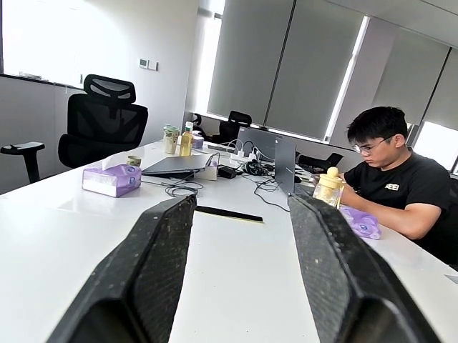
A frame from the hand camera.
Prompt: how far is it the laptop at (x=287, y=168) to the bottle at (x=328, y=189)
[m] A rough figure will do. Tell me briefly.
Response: Looks like 0.22 meters.

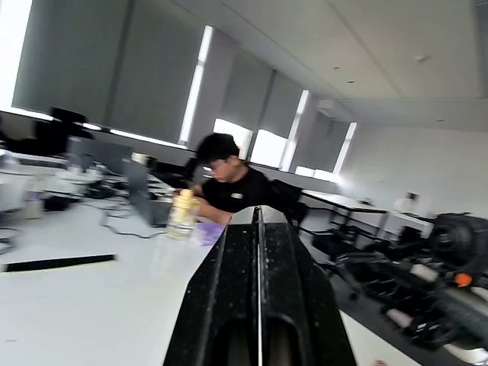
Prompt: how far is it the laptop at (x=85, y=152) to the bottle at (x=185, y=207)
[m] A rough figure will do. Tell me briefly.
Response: Looks like 0.85 meters.

